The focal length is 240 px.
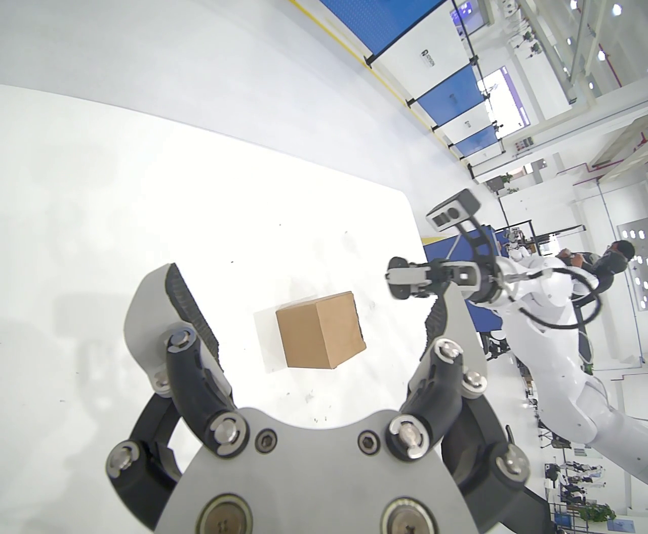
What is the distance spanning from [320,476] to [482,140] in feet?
22.62

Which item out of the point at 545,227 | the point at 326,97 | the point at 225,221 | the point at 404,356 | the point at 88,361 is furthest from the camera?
the point at 545,227

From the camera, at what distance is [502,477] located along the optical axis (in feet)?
0.18

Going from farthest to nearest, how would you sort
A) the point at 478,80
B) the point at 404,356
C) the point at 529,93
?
1. the point at 529,93
2. the point at 478,80
3. the point at 404,356

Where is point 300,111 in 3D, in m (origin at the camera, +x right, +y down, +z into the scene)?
(-0.112, -1.209, 1.769)

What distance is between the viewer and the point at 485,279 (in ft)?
1.05

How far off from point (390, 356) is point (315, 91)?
2.24 meters

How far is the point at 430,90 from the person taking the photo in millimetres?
3675

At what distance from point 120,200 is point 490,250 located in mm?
449

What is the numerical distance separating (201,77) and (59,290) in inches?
59.77

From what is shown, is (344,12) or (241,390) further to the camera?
(344,12)

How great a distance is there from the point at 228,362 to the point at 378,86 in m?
3.88

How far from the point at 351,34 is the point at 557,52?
454.3 cm

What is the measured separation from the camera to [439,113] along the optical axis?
4176 millimetres

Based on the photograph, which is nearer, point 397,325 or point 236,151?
point 236,151

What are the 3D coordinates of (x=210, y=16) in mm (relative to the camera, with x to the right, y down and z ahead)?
(-622, -1529, 1317)

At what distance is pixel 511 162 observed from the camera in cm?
535.2

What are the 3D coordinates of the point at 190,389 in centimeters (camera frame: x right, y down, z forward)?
(-3.4, 3.2, 6.5)

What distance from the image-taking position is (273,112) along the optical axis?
5.107 feet

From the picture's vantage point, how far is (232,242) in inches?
12.46

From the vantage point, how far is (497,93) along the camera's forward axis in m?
4.76

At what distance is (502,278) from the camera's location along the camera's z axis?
12.47 inches

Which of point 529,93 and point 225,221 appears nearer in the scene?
point 225,221
